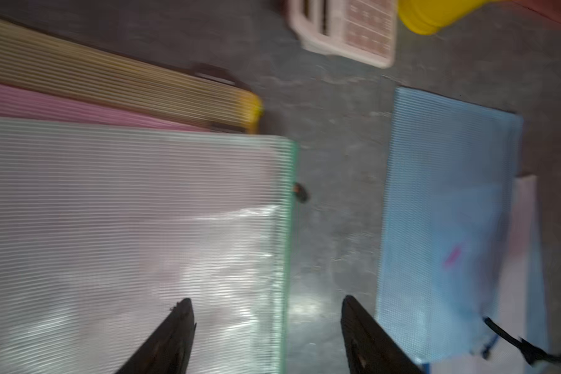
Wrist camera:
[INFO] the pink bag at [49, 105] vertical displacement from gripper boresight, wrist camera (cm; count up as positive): 6.8
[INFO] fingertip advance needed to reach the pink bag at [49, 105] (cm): 10.7
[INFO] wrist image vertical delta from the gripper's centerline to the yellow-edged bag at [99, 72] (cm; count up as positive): 8.9
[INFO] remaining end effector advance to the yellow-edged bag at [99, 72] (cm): 12.7
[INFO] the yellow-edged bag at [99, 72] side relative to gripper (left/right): left
